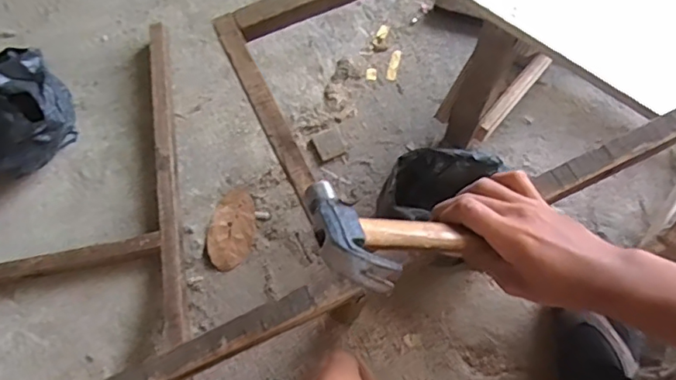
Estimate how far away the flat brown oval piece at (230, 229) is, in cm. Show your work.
Opposite edges: (240, 187), (223, 271)
Actual span ≈ 12.3 cm
Span in pixels = √((240 − 223)² + (271 − 187)²) = 86 px
Focal length ≈ 550 px
Distance = focal length × actual span ÷ span in pixels = 550 × 12.3 ÷ 86 = 78.7 cm
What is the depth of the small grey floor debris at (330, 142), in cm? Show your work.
Opposite edges: (323, 130), (335, 158)
Actual span ≈ 4.6 cm
Span in pixels = √((335 − 323)² + (158 − 130)²) = 30 px
Distance = focal length × actual span ÷ span in pixels = 550 × 4.6 ÷ 30 = 84.3 cm
